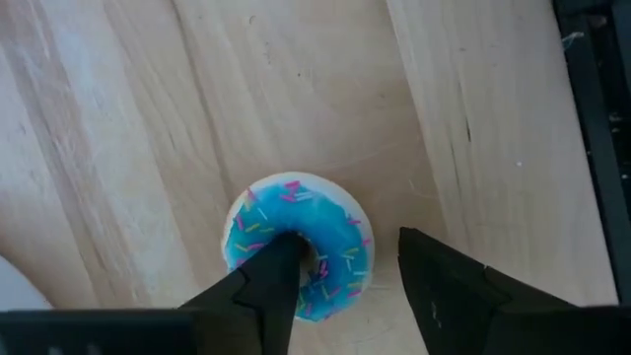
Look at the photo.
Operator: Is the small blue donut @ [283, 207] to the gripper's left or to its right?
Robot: left
